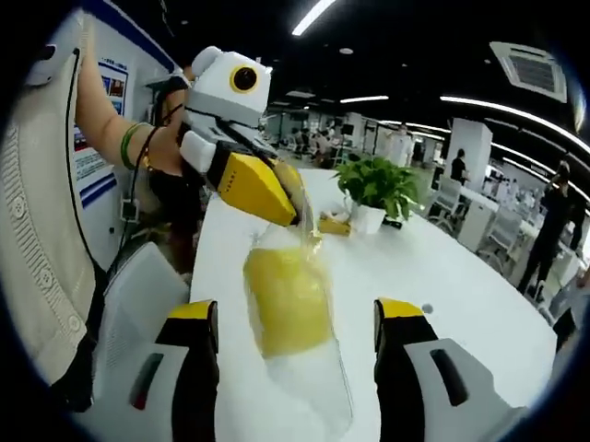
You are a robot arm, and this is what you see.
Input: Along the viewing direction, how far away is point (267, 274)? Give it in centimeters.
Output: 9.9 cm
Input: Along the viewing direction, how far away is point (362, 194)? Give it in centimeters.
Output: 70.6 cm
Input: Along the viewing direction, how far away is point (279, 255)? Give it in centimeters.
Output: 10.1 cm
